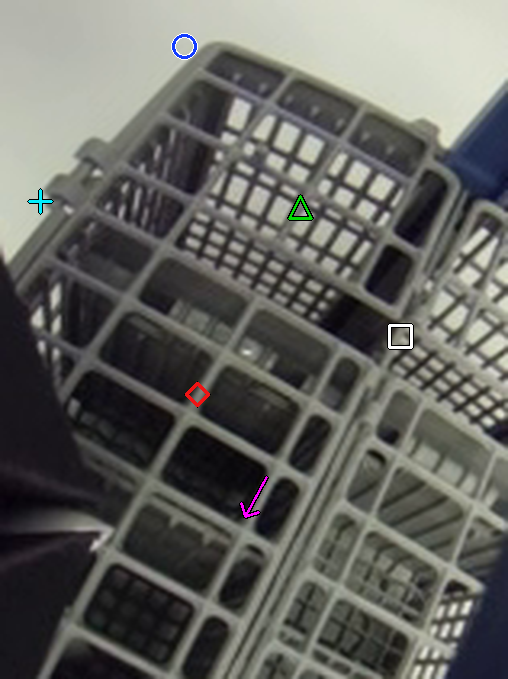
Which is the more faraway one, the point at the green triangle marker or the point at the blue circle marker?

the point at the blue circle marker

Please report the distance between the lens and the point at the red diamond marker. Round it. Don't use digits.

five inches

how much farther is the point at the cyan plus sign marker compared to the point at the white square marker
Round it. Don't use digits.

five inches

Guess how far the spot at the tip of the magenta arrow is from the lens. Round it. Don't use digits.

five inches

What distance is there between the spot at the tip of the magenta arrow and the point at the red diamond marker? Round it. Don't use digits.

one inch

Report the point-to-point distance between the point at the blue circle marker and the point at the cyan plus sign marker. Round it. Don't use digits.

five inches

